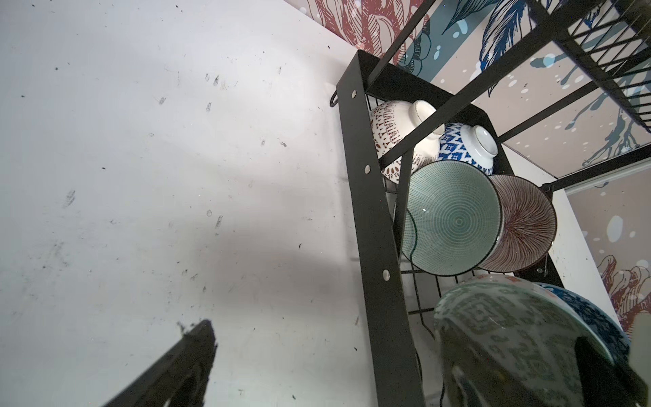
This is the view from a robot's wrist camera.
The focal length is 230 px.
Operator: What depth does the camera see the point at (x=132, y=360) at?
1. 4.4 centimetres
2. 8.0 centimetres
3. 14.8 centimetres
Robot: 3
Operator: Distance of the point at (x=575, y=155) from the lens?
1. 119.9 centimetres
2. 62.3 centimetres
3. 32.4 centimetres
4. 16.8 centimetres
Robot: 2
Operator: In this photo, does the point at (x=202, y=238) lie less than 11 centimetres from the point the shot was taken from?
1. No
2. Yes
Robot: 1
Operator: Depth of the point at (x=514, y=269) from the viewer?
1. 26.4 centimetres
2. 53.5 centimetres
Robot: 1
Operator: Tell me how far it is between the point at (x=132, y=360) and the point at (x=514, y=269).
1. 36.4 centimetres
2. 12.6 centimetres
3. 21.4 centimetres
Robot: 1
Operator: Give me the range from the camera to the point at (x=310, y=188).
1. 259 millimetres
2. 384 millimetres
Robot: 1
